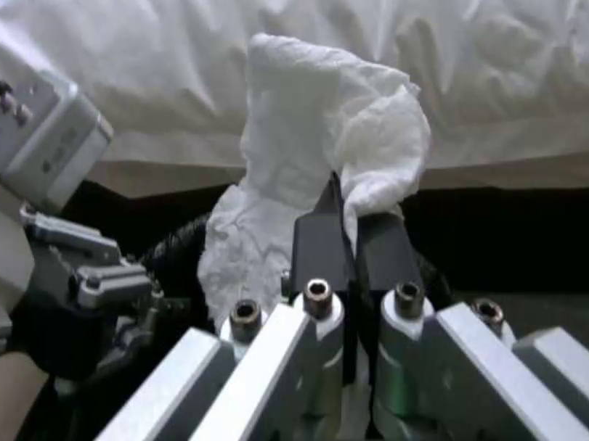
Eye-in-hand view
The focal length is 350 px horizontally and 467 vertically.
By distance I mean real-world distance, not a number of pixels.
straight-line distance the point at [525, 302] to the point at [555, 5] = 28.6cm
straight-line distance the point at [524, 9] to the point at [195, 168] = 39.6cm
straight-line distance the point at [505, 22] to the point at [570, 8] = 6.9cm
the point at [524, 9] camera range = 37.0cm
